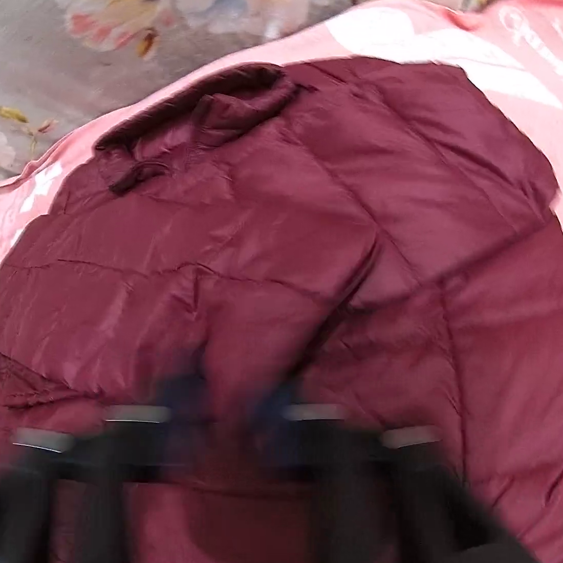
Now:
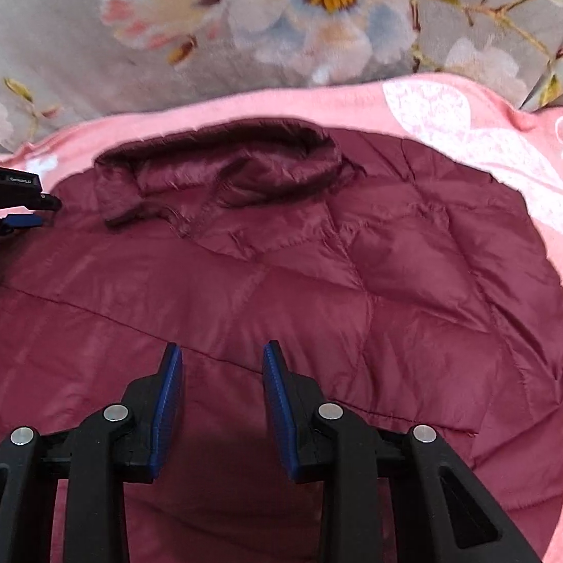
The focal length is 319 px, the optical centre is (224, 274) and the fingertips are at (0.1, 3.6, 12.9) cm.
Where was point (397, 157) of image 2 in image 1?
[344, 71]
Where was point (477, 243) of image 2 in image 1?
[406, 100]
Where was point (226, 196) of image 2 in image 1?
[205, 140]
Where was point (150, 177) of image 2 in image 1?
[144, 149]
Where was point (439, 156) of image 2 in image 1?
[383, 62]
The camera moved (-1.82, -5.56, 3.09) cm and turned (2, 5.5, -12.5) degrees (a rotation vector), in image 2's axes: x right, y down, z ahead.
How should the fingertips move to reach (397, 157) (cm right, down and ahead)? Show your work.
Same point in image 1: (344, 71)
Lens distortion: too large to triangulate
Estimated depth ≈ 22.1 cm
Right of the camera ≈ 14.2 cm
Down from the camera ≈ -9.6 cm
Offset = (right, down, depth) − fingertips = (14.2, -9.6, 22.1) − (0.1, 3.6, 12.9) = (14.1, -13.2, 9.2) cm
Would the fingertips close on that exact spot? no
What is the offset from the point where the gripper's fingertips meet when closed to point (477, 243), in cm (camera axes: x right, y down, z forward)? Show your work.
Same point in image 1: (406, 100)
Lens distortion: too large to triangulate
Estimated depth ≈ 12.5 cm
Right of the camera ≈ 13.1 cm
Down from the camera ≈ -1.6 cm
Offset = (right, down, depth) − fingertips = (13.1, -1.6, 12.5) − (0.1, 3.6, 12.9) = (13.0, -5.2, -0.4) cm
Would the fingertips close on that exact spot? no
